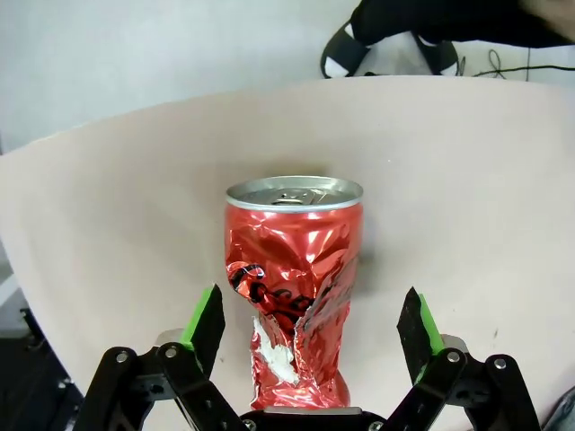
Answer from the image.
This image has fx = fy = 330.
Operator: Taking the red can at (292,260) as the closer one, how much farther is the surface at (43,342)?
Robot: Approximately 38.7 inches.
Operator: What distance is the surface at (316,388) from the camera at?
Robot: Roughly 5.1 inches.
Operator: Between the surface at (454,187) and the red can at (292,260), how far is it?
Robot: Straight line: 4.0 inches.
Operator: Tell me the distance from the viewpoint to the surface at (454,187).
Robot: Somewhere near 6.0 inches.
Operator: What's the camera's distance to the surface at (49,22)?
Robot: 30.5 inches.
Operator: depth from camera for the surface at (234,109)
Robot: About 5.4 inches.
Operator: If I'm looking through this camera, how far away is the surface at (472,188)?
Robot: I'd say 6.1 inches.
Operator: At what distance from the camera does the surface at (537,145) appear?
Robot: It's about 5.8 inches away.
